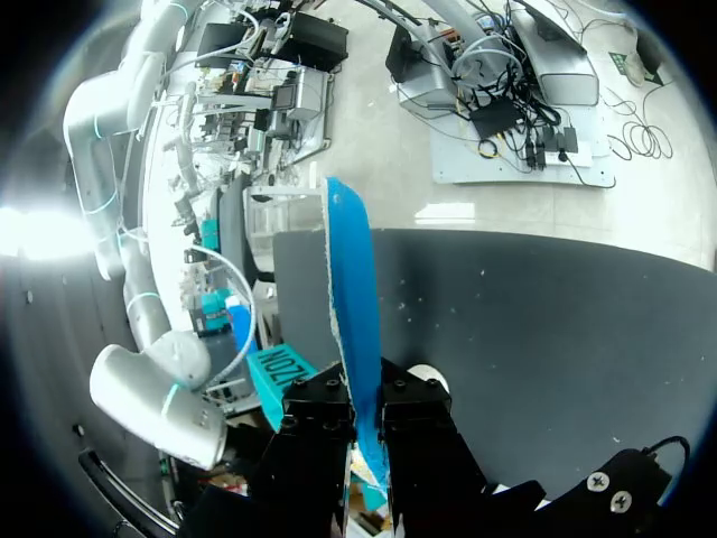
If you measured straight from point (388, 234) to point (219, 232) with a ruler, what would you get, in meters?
2.652 m.
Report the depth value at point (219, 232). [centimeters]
231.8 cm.
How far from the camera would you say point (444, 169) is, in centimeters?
91.7 cm.
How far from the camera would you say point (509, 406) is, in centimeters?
23.2 cm.
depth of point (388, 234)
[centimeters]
35.6 cm.
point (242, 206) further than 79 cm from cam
Yes.
